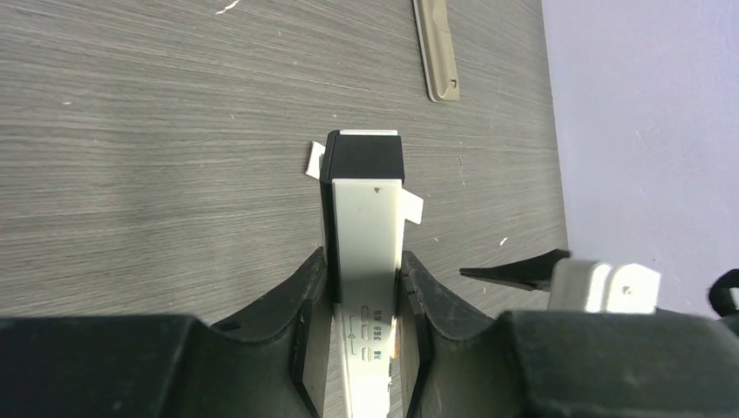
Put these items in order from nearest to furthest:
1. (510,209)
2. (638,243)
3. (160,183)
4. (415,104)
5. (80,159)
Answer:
(80,159) < (160,183) < (415,104) < (510,209) < (638,243)

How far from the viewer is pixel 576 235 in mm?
749

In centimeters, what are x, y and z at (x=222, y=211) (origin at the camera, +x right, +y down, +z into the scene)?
(-9.9, 0.1, 25.3)

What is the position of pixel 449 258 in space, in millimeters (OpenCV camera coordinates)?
(93, 56, 440)

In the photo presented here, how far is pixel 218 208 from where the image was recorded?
25.1cm

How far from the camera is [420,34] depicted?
1.399 feet

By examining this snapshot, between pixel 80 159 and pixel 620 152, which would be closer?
pixel 80 159

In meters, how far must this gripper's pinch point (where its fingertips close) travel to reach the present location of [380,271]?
0.03

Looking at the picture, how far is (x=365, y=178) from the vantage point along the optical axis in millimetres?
98

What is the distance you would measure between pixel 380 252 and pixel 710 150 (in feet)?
2.47

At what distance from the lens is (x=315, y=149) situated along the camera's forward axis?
310 millimetres

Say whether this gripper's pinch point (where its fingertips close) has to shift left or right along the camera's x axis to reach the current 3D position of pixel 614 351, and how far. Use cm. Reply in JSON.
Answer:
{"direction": "right", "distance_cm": 2.4}

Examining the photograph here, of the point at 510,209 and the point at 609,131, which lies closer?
the point at 510,209

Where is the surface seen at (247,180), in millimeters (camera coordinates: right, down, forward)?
(-86, -21, 267)

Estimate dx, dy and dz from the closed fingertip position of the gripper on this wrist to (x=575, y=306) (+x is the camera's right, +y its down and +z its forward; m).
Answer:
(0.105, 0.029, 0.035)

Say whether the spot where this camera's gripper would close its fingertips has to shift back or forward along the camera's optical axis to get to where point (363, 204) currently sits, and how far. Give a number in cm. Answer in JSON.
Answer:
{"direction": "back", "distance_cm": 4.7}

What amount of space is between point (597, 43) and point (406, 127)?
536 mm

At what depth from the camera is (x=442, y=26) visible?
1.410 feet

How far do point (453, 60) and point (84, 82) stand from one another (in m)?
0.36

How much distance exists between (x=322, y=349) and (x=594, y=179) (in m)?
0.76

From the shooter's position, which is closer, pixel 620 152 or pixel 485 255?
pixel 485 255

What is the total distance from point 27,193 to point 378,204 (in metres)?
0.19

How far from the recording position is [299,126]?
0.995ft

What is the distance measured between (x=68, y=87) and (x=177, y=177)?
70 mm

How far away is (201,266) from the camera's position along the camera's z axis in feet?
0.79

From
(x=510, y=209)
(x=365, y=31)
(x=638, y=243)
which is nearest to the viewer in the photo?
(x=365, y=31)

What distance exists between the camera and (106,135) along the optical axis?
20.8 cm
